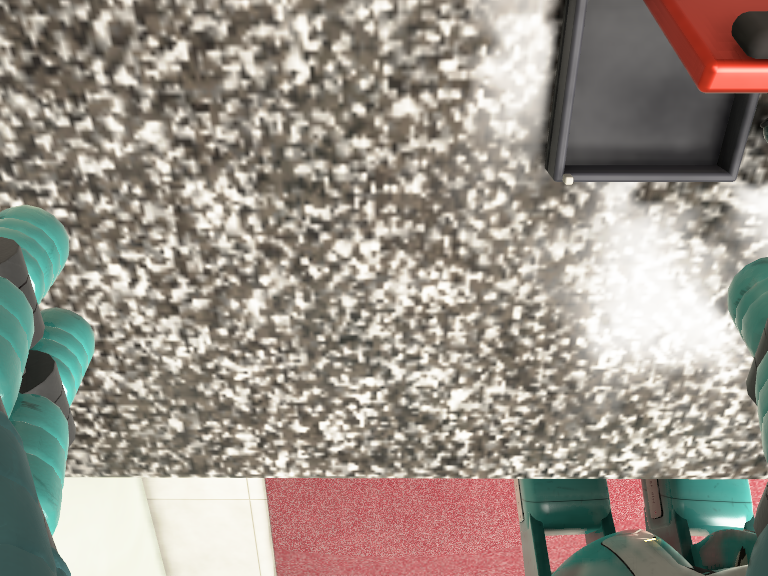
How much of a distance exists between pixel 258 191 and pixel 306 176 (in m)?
0.03

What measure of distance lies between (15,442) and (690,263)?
0.35 m

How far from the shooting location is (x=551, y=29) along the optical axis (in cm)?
29.1

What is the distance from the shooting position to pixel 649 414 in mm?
399

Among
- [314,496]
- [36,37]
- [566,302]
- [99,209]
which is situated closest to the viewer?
[36,37]

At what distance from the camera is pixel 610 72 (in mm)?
295

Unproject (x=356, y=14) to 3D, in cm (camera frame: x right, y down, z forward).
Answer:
(-1.3, -12.7, 28.8)

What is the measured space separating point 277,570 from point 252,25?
70.60 inches

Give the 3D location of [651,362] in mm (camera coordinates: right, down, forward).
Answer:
(163, 45, 380)

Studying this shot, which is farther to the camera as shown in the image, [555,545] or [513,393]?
[555,545]

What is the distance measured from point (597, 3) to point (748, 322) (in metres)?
0.21

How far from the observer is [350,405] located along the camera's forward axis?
1.301ft

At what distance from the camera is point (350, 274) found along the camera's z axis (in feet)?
1.16

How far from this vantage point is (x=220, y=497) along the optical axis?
1685 mm

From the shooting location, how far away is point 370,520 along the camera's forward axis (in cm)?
169.9

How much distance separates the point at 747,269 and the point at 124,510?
168.8cm

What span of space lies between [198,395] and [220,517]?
148.3 cm

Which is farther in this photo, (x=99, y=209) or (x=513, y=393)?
(x=513, y=393)

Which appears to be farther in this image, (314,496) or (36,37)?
(314,496)

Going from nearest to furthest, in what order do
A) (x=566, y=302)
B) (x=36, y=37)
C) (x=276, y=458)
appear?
(x=36, y=37) → (x=566, y=302) → (x=276, y=458)

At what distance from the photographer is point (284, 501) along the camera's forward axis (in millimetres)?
1666

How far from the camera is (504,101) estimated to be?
30.7 centimetres

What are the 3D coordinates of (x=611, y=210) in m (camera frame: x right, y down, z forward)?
(0.122, -0.042, 0.333)
